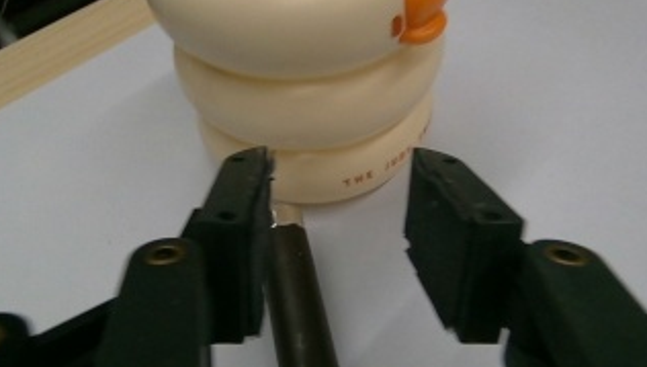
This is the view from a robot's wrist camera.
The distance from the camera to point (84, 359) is 2.6 in.
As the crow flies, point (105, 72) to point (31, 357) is 9.0 in.
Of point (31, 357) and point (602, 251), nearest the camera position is point (31, 357).
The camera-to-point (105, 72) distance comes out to 9.9 in.
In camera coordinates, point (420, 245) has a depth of 3.8 in.
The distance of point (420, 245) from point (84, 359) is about 2.6 in.
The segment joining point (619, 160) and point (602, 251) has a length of 1.9 in.
